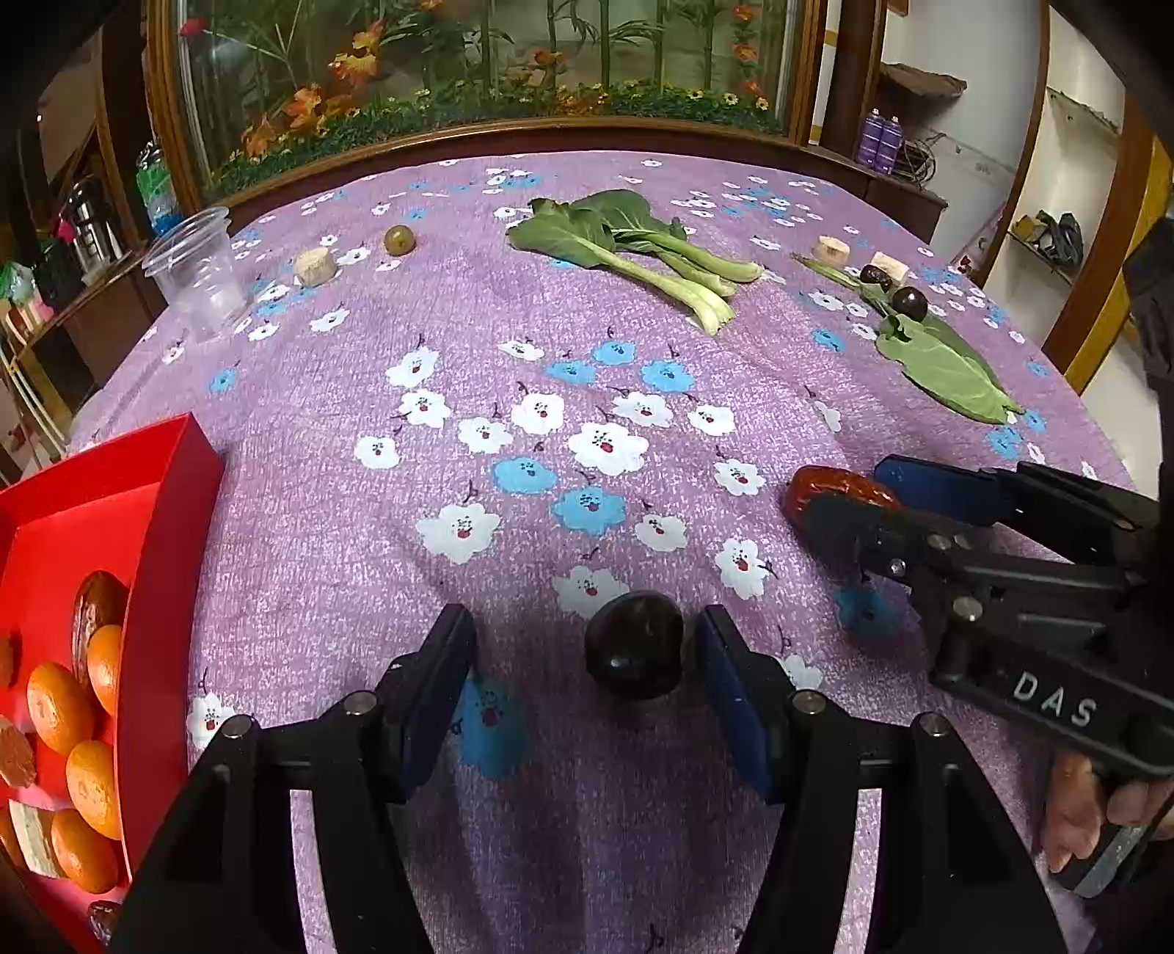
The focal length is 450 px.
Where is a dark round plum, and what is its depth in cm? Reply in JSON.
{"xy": [635, 644], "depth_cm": 10.3}
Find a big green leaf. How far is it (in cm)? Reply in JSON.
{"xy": [943, 364], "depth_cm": 20.2}
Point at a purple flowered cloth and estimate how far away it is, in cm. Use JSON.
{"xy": [514, 382], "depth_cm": 18.2}
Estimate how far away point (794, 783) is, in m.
0.057
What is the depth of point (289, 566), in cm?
13.2
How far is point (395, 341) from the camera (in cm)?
20.5
